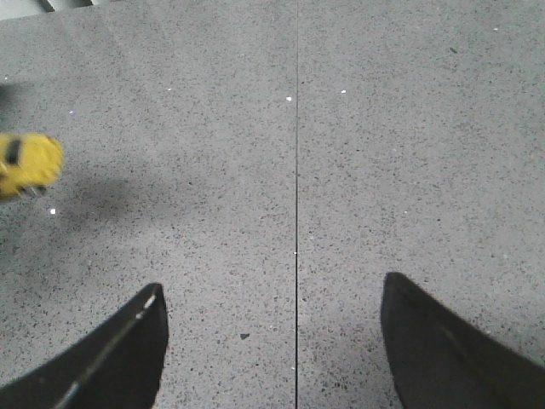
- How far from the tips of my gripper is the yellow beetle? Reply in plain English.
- It measures 277 millimetres.
